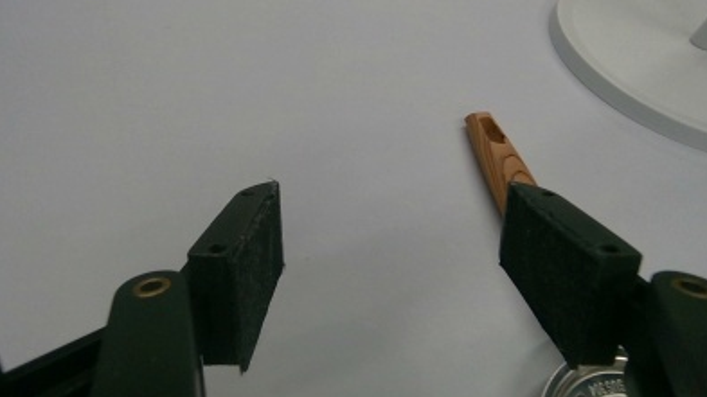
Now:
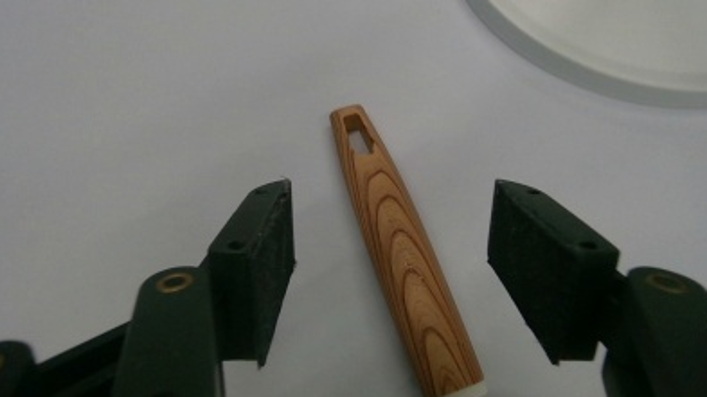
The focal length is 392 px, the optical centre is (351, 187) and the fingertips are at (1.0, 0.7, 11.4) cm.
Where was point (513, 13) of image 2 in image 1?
[606, 73]
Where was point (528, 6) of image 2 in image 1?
[616, 71]
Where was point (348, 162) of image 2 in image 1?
[483, 148]
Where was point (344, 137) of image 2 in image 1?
[480, 131]
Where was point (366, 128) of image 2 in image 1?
[497, 127]
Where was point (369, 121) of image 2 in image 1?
[497, 124]
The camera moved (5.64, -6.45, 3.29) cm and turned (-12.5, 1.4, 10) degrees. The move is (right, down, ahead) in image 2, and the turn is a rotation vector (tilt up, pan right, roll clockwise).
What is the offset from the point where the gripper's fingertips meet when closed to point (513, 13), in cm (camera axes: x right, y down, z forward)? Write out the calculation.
Match in image 1: (606, 73)
Lens distortion: small
Corrected for the turn = (606, 73) rotated by (12.5, -1.4, -10) degrees = (586, -72)
Parallax in y = -72 - 13 = -85 px
Pixels from centre = -72 - 187 = -259 px
Depth = (focal length · move down - pixels from centre · move ahead) / parallax = (392 · (-6.45) - (-259) · 3.29) / (-85) = (-2528.4 - (-852.11)) / (-85) = -1676.29 / (-85) = 19.7 cm
Right of the camera ≈ 8.3 cm
Down from the camera ≈ -8.9 cm
From the fingertips = (right, down, depth) - fingertips = (8.3, -8.9, 19.7) - (1.0, 0.7, 11.4) = (7.3, -9.6, 8.3) cm
Would the fingertips close on that exact spot? no
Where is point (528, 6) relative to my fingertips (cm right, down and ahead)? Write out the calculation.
Match in image 1: (616, 71)
Lens distortion: small
Corrected for the turn = (616, 71) rotated by (12.5, -1.4, -10) degrees = (596, -77)
Parallax in y = -77 - 6 = -83 px
Pixels from centre = -77 - 187 = -264 px
Depth = (focal length · move down - pixels from centre · move ahead) / parallax = (392 · (-6.45) - (-264) · 3.29) / (-83) = (-2528.4 - (-868.56)) / (-83) = -1659.84 / (-83) = 20.0 cm
Right of the camera = (x - centre x) · depth / focal length = (528 - 351) · 20.0 / 392 = 9.0 cm
Down from the camera = (y - centre y) · depth / focal length = (6 - 187) · 20.0 / 392 = -9.2 cm
From the fingertips = (right, down, depth) - fingertips = (9.0, -9.2, 20.0) - (1.0, 0.7, 11.4) = (8.0, -9.9, 8.6) cm
Would the fingertips close on that exact spot? no
